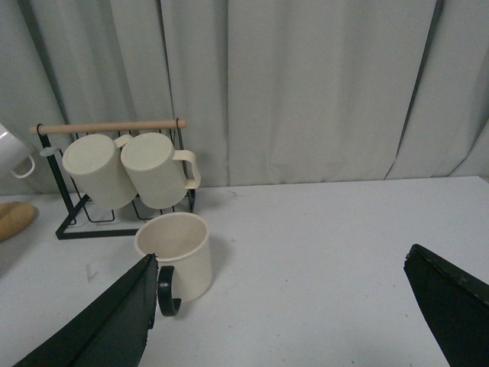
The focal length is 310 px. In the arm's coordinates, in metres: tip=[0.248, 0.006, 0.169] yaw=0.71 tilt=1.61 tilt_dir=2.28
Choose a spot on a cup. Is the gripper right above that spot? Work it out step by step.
Cup: pixel (150, 158)
Going straight down, the gripper lands: below the picture
Offset right in the picture ≈ -0.144 m
Offset up in the picture ≈ 0.317 m
Picture right, in the arm's axes = (cos(yaw), sin(yaw)) = (cos(0.71), sin(0.71)) = (0.758, 0.652)
Picture up, in the arm's axes = (-sin(yaw), cos(yaw)) = (-0.652, 0.758)
Move = offset right × picture right + offset up × picture up = -0.144 × (0.758, 0.652) + 0.317 × (-0.652, 0.758) = (-0.316, 0.146) m
Goal = tip + move = (0.248, 0.006) + (-0.316, 0.146) = (-0.068, 0.152) m
Length of the move = √((-0.316)² + 0.146²) = 0.348 m
Lined up (within 0.02 m)? 0.348 ≥ 0.02, so no
